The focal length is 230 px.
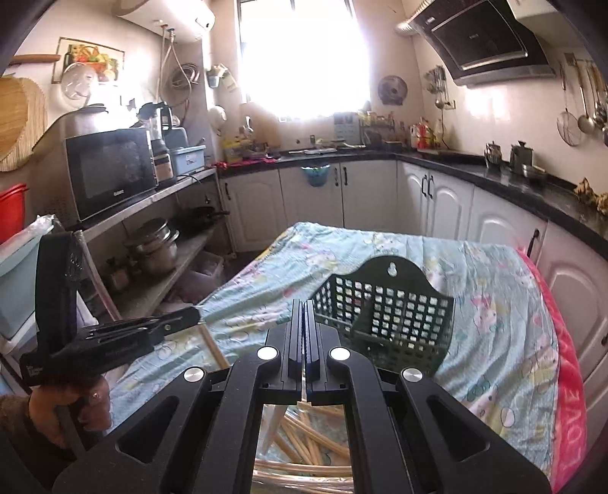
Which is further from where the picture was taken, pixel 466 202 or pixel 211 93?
pixel 211 93

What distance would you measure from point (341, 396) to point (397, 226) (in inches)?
68.98

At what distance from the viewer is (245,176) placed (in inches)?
58.83

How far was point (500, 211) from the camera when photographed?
57.7 centimetres

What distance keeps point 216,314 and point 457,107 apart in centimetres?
195.9

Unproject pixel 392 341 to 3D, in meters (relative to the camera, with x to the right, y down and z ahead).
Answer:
(0.096, 0.098, 0.223)

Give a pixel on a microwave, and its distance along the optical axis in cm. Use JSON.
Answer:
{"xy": [110, 170], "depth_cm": 53.2}

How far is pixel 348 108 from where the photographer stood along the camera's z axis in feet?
5.853

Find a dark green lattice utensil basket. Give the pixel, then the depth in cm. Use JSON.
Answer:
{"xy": [388, 307], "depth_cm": 29.2}

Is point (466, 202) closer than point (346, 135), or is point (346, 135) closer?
point (466, 202)

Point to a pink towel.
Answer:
(566, 380)

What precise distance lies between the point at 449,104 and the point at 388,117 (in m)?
0.578

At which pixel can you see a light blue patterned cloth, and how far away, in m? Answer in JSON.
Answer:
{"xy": [494, 326], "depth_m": 0.293}

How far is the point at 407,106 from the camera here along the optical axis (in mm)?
1671

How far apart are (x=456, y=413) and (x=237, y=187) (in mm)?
1633

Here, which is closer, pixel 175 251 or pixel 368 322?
pixel 368 322

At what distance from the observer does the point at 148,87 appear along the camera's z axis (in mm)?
1047

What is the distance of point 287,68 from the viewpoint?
164.5cm

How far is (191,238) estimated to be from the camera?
126.0cm

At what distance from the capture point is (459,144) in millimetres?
1338

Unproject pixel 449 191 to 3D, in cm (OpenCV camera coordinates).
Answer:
(68.3, -26.9, 90.1)
